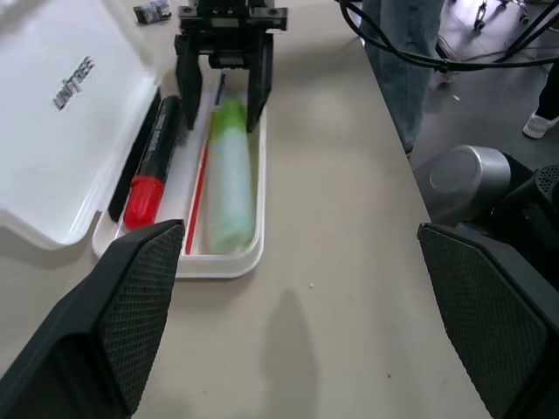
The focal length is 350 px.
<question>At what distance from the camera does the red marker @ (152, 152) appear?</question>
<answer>21.7cm</answer>
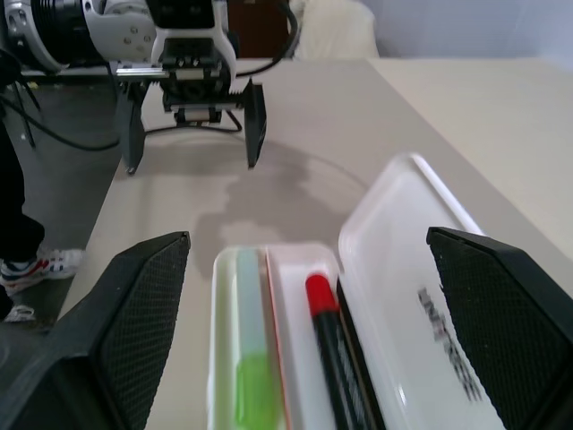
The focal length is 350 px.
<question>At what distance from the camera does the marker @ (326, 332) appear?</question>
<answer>22.1cm</answer>
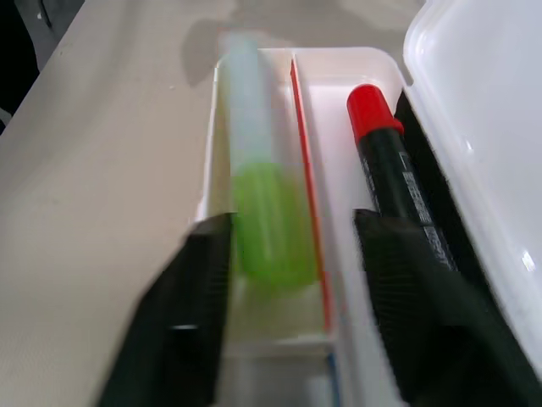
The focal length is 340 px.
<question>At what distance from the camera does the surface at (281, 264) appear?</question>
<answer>9.4cm</answer>
